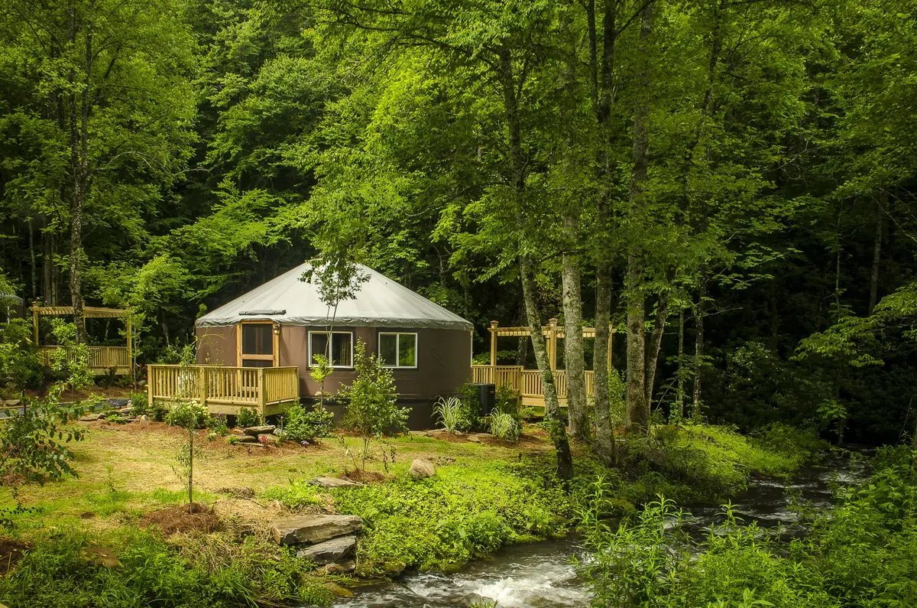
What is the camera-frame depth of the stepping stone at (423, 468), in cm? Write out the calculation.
Edges: (408, 469), (435, 469)
Actual size parallel to the image plane ≈ 34.2 cm
Size in the image = 435 - 408 = 27 px
Focal length ≈ 640 px
Depth = focal length * actual size / size in the image = 640 * 34.2 / 27 = 810.7 cm
